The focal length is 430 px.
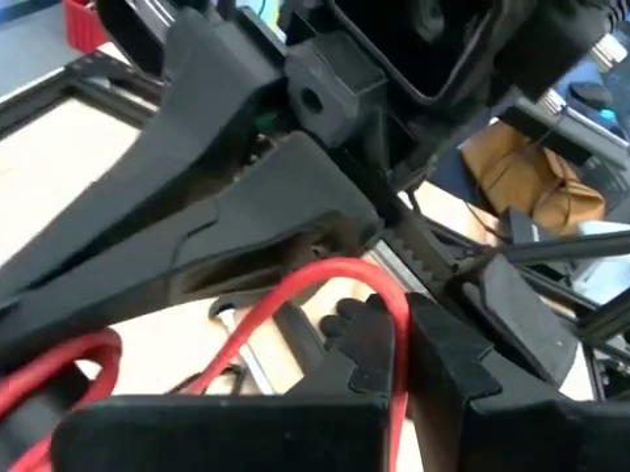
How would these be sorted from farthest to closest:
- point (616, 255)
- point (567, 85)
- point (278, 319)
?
point (567, 85), point (616, 255), point (278, 319)

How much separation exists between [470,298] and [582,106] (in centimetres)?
87.2

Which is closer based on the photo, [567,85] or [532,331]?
[532,331]

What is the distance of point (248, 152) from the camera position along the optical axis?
0.395 feet

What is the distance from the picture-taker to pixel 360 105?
0.329 ft

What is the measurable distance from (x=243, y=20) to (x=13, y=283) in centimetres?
8.0

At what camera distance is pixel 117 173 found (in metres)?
0.10

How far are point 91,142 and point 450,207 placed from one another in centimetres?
47.9

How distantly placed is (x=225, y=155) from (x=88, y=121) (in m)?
0.46

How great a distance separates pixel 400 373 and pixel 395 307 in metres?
0.01

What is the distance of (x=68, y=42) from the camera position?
185.3cm

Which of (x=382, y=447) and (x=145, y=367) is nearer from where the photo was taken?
(x=382, y=447)

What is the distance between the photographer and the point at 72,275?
9.0cm

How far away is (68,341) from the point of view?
0.10 metres

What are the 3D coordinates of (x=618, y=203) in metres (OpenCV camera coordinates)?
(0.806, -0.086, 1.058)

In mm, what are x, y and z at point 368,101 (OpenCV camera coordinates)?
(13, -33, 102)

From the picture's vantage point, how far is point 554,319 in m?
0.10

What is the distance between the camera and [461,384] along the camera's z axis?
0.194 ft

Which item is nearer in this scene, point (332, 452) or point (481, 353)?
point (332, 452)

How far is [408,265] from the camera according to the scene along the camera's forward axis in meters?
0.12

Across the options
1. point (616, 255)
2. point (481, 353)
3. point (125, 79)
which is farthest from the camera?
point (125, 79)

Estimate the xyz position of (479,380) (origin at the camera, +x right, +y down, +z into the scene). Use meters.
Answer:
(0.024, 0.021, 0.060)

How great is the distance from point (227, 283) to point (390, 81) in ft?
0.22
